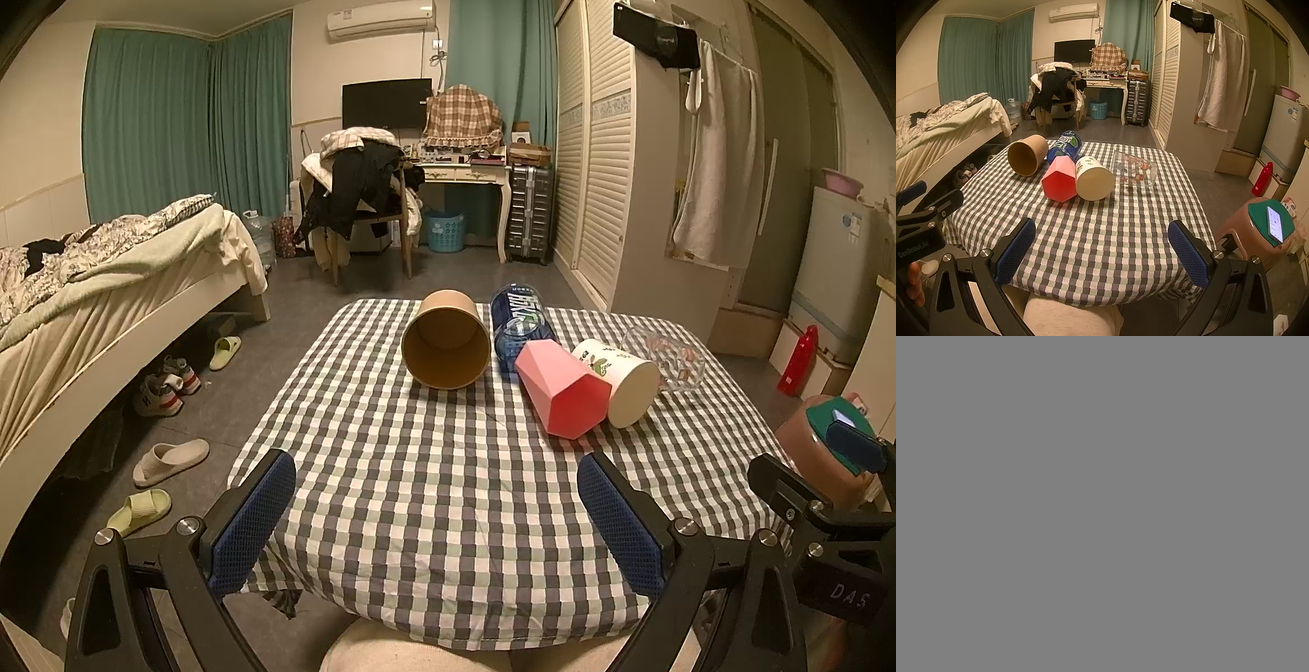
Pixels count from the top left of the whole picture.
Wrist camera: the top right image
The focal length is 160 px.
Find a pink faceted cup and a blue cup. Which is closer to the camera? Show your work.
Pink faceted cup: pixel (1059, 180), depth ≈ 27.3 cm
Blue cup: pixel (1065, 146), depth ≈ 35.4 cm
Comparison: 27.3 < 35.4
Answer: pink faceted cup
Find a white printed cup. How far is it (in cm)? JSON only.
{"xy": [1094, 178], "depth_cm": 28.3}
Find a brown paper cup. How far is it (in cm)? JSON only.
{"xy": [1028, 158], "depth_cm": 40.5}
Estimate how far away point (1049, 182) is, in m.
0.273
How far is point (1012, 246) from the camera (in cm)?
7.2
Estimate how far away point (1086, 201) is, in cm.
30.3
